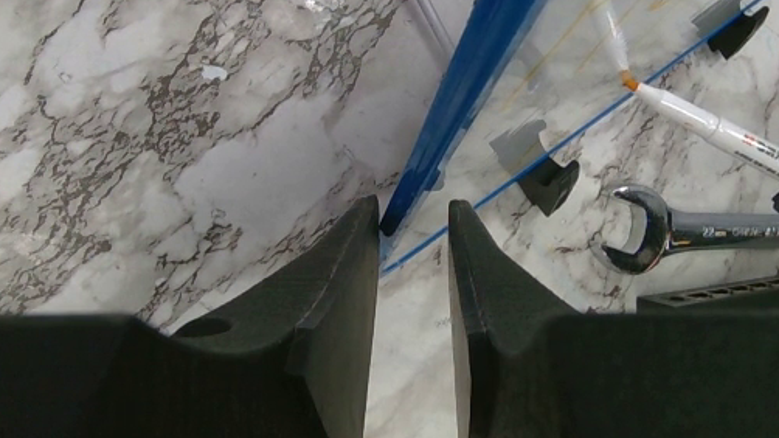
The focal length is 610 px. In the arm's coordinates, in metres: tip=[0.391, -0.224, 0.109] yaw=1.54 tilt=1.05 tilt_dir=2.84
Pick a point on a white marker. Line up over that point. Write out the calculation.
White marker: at (720, 132)
Where the gripper would land: (324, 210)
Gap right in the image ≈ 0.113 m
Gap up in the image ≈ 0.025 m
Image right, in the arm's axes = (cos(yaw), sin(yaw)) = (cos(1.54), sin(1.54)) = (0.031, 1.000)
Image up, in the arm's axes = (-sin(yaw), cos(yaw)) = (-1.000, 0.031)
Move = gap right * image right + gap up * image up = 0.113 * (0.031, 1.000) + 0.025 * (-1.000, 0.031) = (-0.021, 0.114) m
Target = tip + move = (0.391, -0.224) + (-0.021, 0.114) = (0.370, -0.110) m
Length of the move = sqrt((-0.021)^2 + 0.114^2) = 0.116 m
Already lined up (within 0.02 m)? 0.116 >= 0.02, so no
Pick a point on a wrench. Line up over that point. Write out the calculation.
Wrench: at (664, 230)
Where the gripper would land: (324, 210)
Gap right in the image ≈ 0.163 m
Gap up in the image ≈ -0.011 m
Image right, in the arm's axes = (cos(yaw), sin(yaw)) = (cos(1.54), sin(1.54)) = (0.031, 1.000)
Image up, in the arm's axes = (-sin(yaw), cos(yaw)) = (-1.000, 0.031)
Move = gap right * image right + gap up * image up = 0.163 * (0.031, 1.000) + (-0.011) * (-1.000, 0.031) = (0.016, 0.163) m
Target = tip + move = (0.391, -0.224) + (0.016, 0.163) = (0.407, -0.061) m
Length of the move = sqrt(0.016^2 + 0.163^2) = 0.164 m
Already lined up (within 0.02 m)? 0.164 >= 0.02, so no
